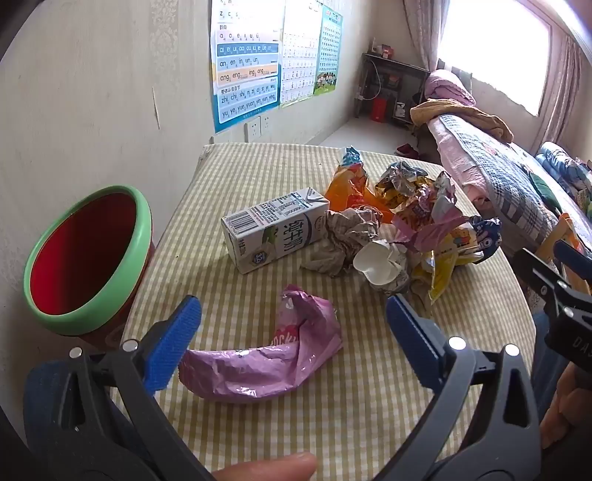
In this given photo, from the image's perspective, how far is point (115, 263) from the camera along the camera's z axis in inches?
14.26

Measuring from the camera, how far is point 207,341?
0.177 meters

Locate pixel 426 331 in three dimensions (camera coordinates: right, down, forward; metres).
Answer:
(0.051, 0.039, 0.071)

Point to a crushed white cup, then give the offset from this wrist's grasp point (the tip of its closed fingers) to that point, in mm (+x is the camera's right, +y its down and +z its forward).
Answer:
(377, 262), offset (70, -8, 53)

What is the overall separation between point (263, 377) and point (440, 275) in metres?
0.218

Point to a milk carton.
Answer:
[273,228]

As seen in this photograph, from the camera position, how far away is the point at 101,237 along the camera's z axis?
0.316 metres

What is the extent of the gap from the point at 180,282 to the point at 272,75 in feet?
2.809

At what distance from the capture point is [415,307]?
210mm

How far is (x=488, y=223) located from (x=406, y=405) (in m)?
0.245

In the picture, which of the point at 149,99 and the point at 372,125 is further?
the point at 372,125

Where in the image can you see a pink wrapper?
(266,364)

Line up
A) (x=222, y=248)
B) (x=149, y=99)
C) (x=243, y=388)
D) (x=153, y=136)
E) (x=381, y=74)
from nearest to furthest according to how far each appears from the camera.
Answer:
(x=243, y=388) → (x=222, y=248) → (x=149, y=99) → (x=153, y=136) → (x=381, y=74)

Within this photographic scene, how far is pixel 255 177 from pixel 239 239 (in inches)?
7.37

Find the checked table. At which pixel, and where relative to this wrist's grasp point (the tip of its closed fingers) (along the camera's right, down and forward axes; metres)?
(258, 173), offset (-0.059, -0.131, 0.238)

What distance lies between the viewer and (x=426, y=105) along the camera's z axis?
3.815 feet

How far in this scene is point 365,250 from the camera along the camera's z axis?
0.645ft

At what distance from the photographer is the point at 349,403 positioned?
0.146 meters

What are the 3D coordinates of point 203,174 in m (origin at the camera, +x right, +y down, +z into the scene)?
(-0.154, -0.097, 0.358)

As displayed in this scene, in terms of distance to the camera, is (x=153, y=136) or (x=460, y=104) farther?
(x=460, y=104)

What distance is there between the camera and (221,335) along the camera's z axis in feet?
0.601
